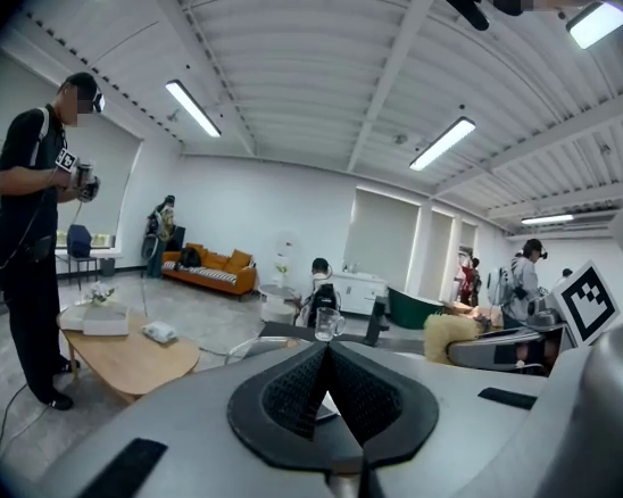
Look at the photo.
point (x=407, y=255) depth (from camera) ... 3.35 meters
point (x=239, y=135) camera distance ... 2.50 meters
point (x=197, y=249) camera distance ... 3.09 meters
